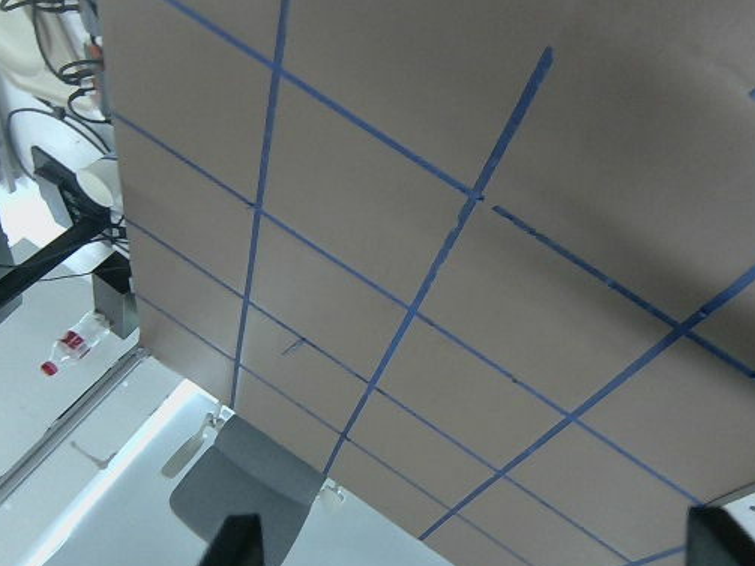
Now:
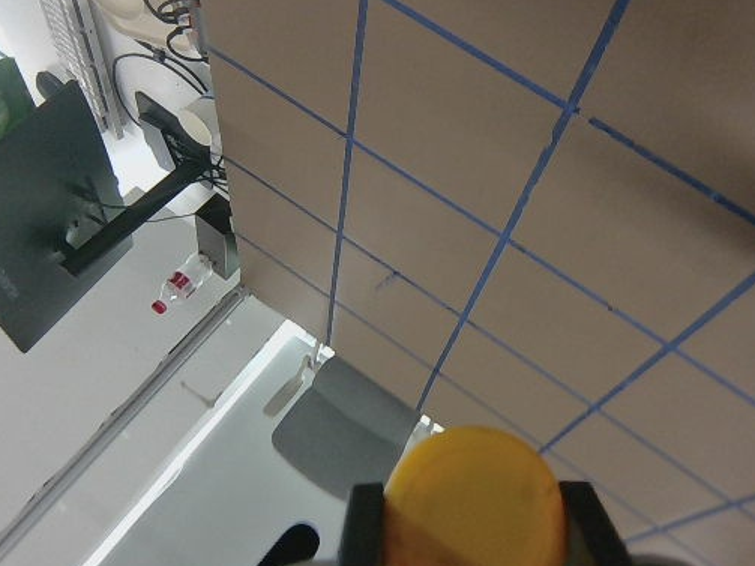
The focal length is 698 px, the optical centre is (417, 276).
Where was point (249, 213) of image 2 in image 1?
[151, 275]
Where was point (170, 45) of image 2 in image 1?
[71, 105]
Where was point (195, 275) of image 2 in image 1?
[90, 335]
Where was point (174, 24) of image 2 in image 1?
[77, 86]
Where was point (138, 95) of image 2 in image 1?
[35, 149]
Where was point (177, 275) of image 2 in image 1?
[70, 335]
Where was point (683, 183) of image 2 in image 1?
[581, 269]
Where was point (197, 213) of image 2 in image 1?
[94, 272]
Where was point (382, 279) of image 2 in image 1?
[288, 345]
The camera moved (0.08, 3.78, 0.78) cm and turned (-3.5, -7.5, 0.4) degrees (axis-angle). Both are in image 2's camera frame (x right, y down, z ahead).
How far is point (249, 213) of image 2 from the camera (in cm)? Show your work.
Same point in image 1: (151, 275)
Lens distortion: small
Corrected for the turn = (151, 275) rotated by (3.5, 7.5, -0.4) degrees = (251, 235)
Disparity in y = 235 − 213 = 22 px
Pixels from centre = 235 − 276 = -41 px
Depth = (focal length × move down − pixels from centre × move ahead) / disparity = (698 × 3.78 − (-41) × 0.78) / 22 = (2638.44 − (-31.98)) / 22 = 2670.42 / 22 = 121.4 cm
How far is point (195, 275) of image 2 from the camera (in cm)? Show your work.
Same point in image 1: (90, 335)
Lens distortion: small
Corrected for the turn = (90, 335) rotated by (3.5, 7.5, -0.4) degrees = (197, 292)
Disparity in y = 292 − 275 = 17 px
Pixels from centre = 292 − 276 = 16 px
Depth = (focal length × move down − pixels from centre × move ahead) / disparity = (698 × 3.78 − 16 × 0.78) / 17 = (2638.44 − 12.48) / 17 = 2625.96 / 17 = 154.5 cm
